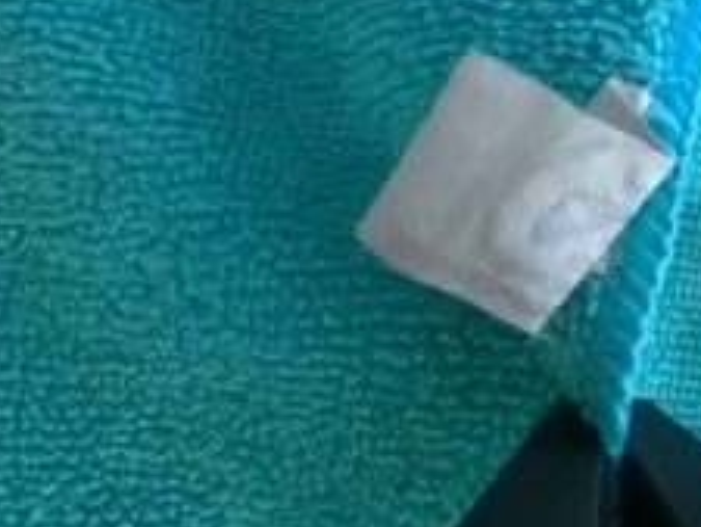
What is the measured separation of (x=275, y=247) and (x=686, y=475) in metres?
0.070

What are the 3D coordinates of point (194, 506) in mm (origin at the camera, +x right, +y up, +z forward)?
(-20, -32, 140)

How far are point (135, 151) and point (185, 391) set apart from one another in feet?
0.105

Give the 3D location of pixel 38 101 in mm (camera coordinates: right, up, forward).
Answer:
(-39, 21, 138)

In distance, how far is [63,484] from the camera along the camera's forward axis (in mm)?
140

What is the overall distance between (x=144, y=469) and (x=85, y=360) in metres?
0.016

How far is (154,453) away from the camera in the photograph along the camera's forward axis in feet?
0.458

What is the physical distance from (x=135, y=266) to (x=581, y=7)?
66mm

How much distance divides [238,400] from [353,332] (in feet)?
0.059

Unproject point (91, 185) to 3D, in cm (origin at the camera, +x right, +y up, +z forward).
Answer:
(-3.3, 1.0, 13.8)

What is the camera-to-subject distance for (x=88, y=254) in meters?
0.139

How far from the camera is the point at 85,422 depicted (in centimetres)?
14.0

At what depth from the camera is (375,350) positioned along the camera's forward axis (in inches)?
5.35

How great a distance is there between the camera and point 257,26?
5.39 inches

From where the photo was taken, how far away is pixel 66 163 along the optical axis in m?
0.138

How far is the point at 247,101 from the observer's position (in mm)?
137

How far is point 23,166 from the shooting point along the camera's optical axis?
139 millimetres
